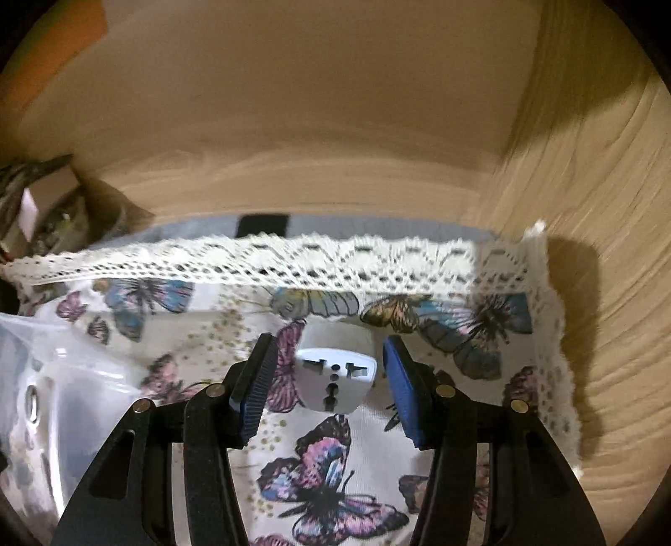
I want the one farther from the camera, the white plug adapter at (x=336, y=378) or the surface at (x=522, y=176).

surface at (x=522, y=176)

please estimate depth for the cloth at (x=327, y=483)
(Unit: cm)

9.9

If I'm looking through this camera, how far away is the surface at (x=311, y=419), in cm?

11.7

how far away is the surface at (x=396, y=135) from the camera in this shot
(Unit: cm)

15.9

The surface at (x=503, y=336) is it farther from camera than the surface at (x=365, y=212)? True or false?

false

